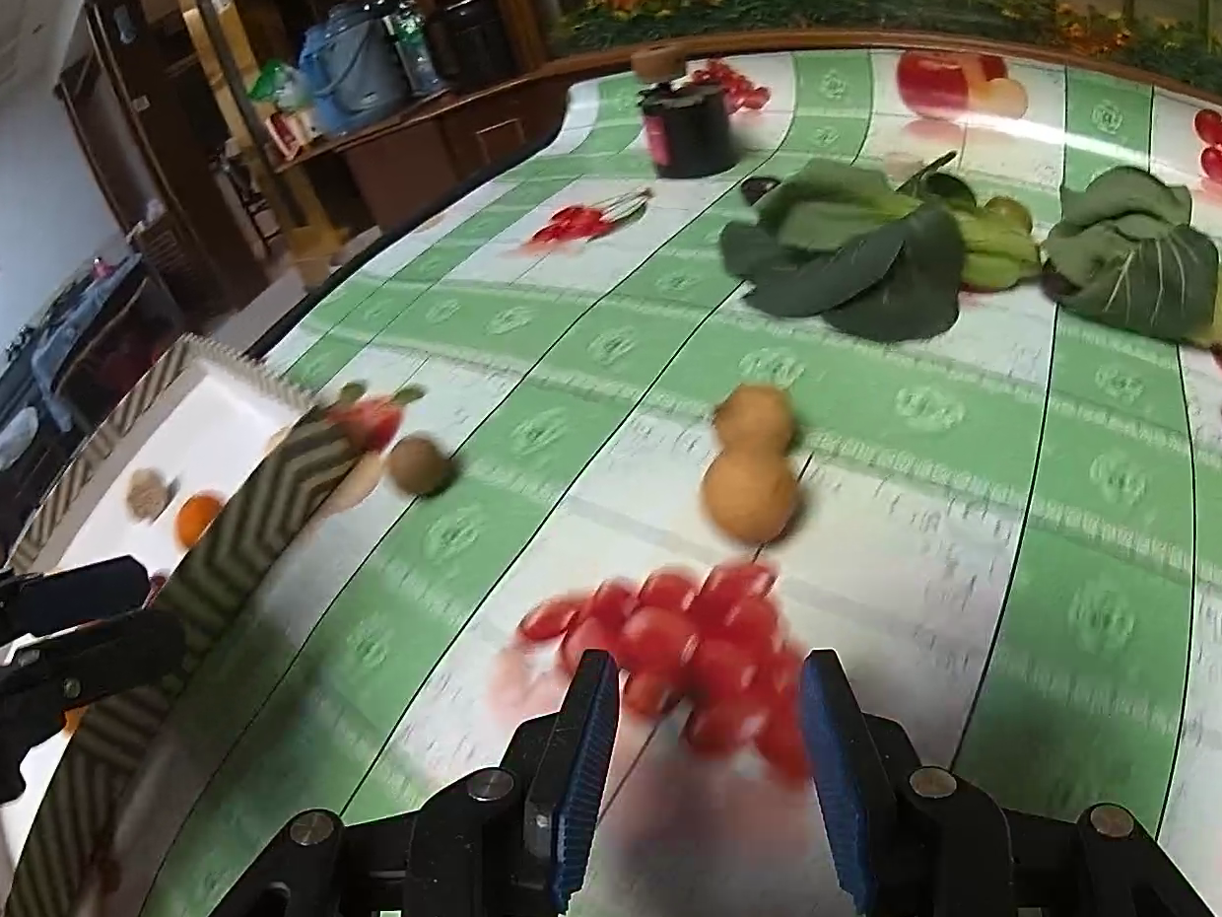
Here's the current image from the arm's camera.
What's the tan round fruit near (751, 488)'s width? 0.025 m.
